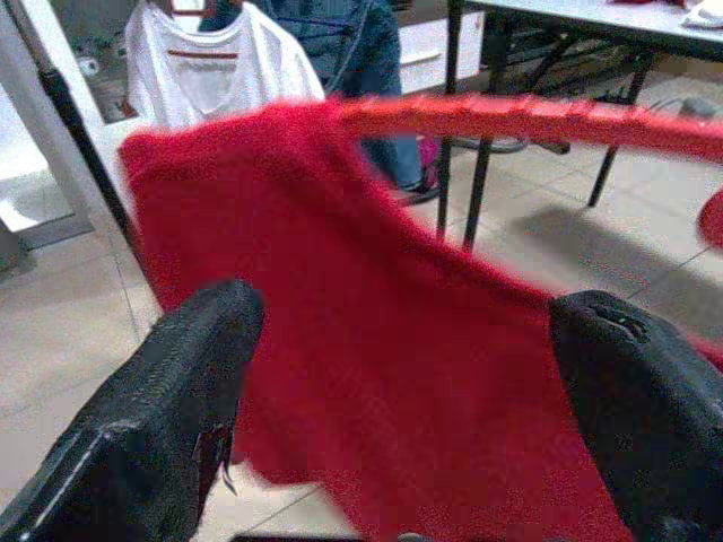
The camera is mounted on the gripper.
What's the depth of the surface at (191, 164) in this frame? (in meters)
Approximately 0.130 m
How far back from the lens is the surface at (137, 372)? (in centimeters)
Approximately 6.4 cm
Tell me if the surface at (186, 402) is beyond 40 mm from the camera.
Yes
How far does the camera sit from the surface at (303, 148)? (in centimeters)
Approximately 11.1 cm
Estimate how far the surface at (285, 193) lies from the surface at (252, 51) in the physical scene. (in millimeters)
Approximately 622 mm
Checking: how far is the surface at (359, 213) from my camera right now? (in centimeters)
Approximately 11.8 cm
